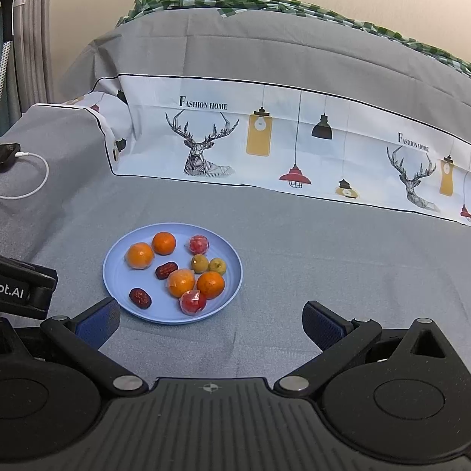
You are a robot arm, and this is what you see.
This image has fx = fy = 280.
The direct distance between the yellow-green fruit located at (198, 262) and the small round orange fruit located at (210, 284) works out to 2.1 inches.
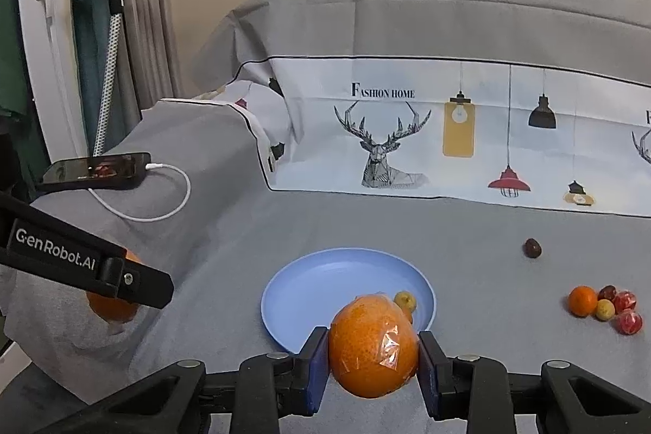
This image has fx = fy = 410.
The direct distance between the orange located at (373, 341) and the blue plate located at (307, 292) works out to 14.8 inches.
